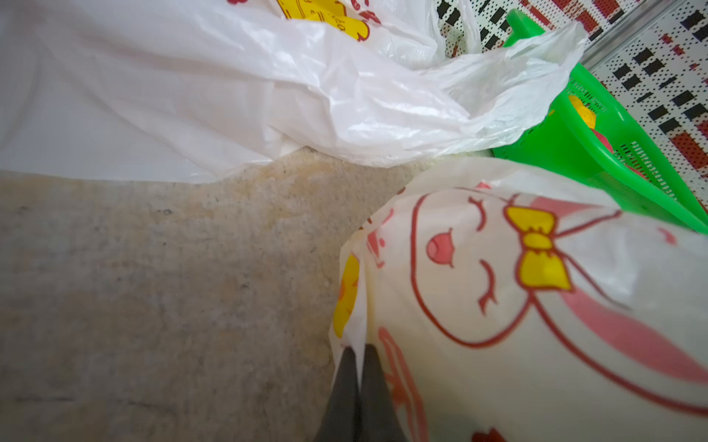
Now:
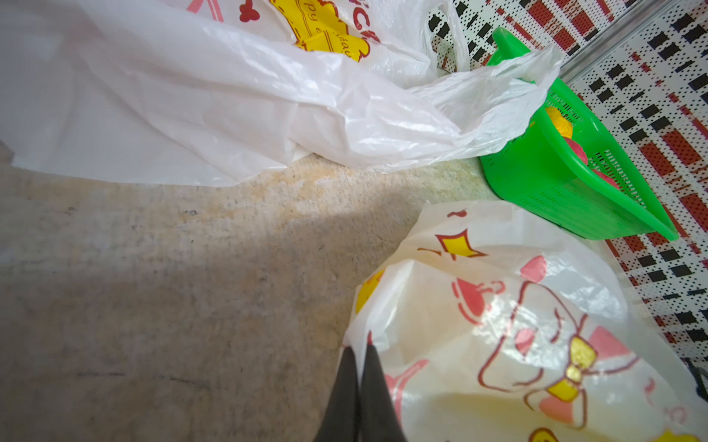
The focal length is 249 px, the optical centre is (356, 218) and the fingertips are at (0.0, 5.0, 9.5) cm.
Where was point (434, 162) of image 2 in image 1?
[441, 155]
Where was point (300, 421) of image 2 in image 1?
out of view
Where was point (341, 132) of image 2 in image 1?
[327, 117]
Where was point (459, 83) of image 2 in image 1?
[469, 65]
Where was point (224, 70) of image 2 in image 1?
[183, 42]
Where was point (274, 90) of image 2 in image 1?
[241, 65]
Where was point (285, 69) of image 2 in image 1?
[251, 38]
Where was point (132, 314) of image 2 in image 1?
[89, 328]
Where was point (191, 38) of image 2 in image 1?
out of view
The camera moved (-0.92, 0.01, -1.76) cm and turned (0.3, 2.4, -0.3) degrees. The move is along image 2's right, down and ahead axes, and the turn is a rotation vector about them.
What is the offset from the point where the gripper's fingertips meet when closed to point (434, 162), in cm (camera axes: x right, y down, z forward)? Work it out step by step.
Same point in image 1: (441, 155)
Lens distortion: small
Without the rotation = (441, 155) rotated by (-0.3, -2.4, 0.3) degrees = (430, 158)
Parallax in x = 430 - 434 = -4 px, too small to triangulate
Depth: about 18.8 cm
Right of the camera: about 5.9 cm
Down from the camera: about -3.9 cm
Offset = (right, down, depth) - fingertips = (5.9, -3.9, 18.8) - (0.0, 5.0, 9.5) = (5.9, -8.9, 9.3) cm
Would closing now pinch that exact spot? no
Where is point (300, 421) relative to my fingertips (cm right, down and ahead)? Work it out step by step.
Same point in image 1: out of view, so can't triangulate
Depth: about 12.3 cm
Right of the camera: about -2.8 cm
Down from the camera: about 9.4 cm
Offset = (right, down, depth) - fingertips = (-2.8, 9.4, 12.3) - (0.0, 5.0, 9.5) = (-2.8, 4.4, 2.8) cm
Would closing now pinch that exact spot? no
